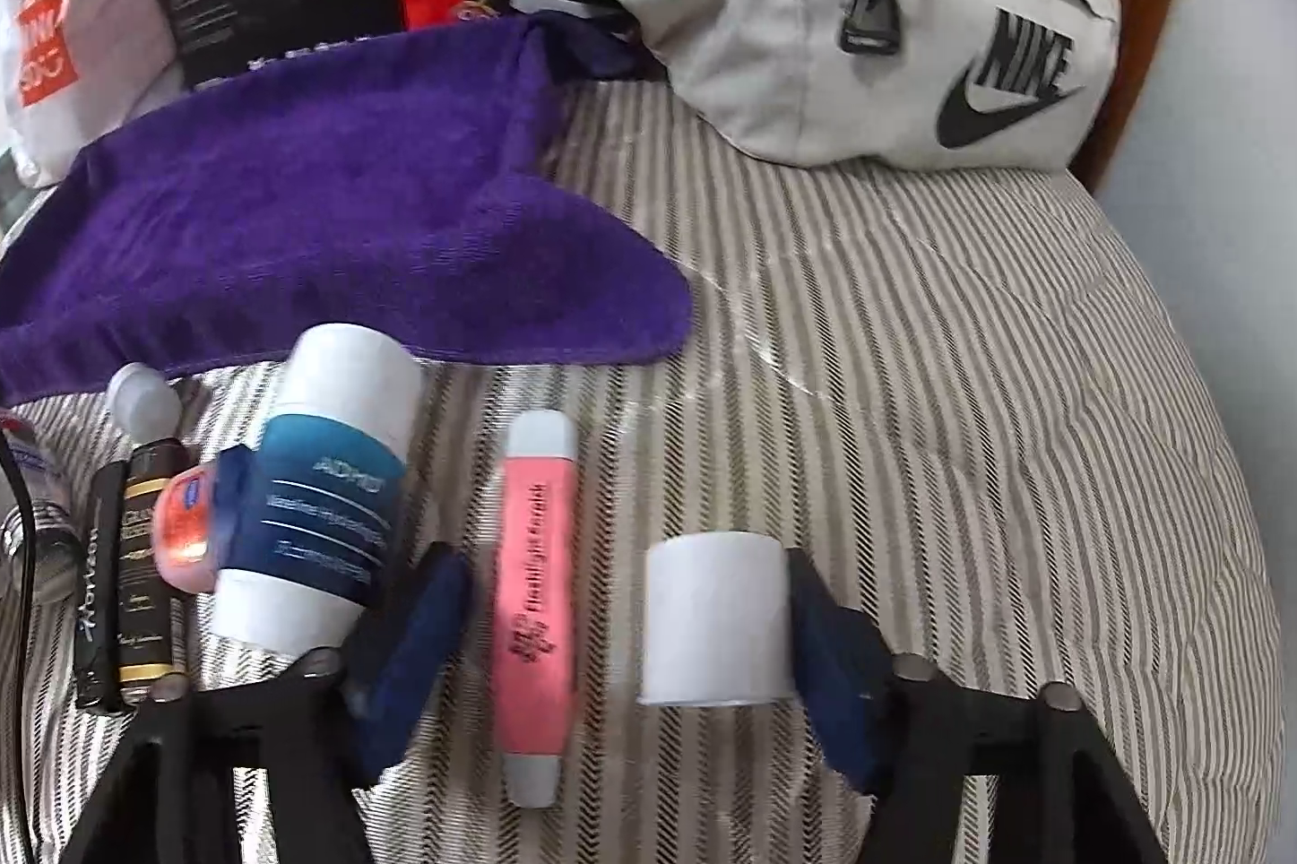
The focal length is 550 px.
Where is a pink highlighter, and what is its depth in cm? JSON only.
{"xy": [533, 610], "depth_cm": 11.0}
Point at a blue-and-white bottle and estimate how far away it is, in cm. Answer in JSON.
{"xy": [321, 512], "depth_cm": 9.5}
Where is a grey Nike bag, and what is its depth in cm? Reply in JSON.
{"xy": [832, 10], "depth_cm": 15.1}
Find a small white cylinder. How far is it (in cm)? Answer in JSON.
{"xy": [715, 619], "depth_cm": 9.4}
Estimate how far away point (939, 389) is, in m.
0.151
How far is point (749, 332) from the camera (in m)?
0.163
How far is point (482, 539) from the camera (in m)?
0.124
